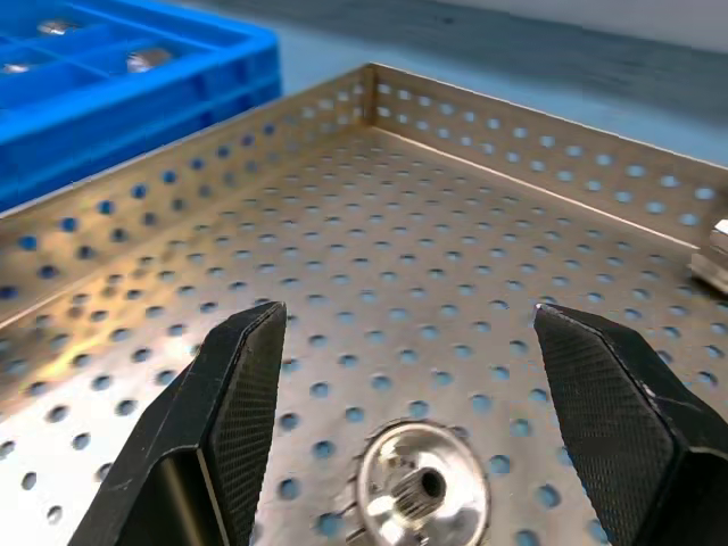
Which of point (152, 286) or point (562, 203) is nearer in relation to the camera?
point (152, 286)

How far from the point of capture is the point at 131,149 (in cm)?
19.9

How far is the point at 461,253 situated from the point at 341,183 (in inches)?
3.12

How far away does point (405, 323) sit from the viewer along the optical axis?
0.571 ft

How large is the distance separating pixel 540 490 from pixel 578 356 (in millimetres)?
66

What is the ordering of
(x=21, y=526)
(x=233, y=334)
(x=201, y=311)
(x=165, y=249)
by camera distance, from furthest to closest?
(x=165, y=249)
(x=201, y=311)
(x=21, y=526)
(x=233, y=334)

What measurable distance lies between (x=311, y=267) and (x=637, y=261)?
15.0cm

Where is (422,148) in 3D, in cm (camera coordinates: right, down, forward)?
(4.1, -7.8, 27.6)

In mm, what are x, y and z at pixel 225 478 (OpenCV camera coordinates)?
(-18, 29, 62)

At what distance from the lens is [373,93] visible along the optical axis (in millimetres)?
284

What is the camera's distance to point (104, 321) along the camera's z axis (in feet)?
0.565

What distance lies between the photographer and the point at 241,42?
25.4 centimetres

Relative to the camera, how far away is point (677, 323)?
0.177 metres

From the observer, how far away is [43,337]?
165 mm

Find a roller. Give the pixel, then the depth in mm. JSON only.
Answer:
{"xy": [423, 491], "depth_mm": 106}

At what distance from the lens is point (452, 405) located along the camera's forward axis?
14.8 cm

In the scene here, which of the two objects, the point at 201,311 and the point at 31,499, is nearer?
the point at 31,499
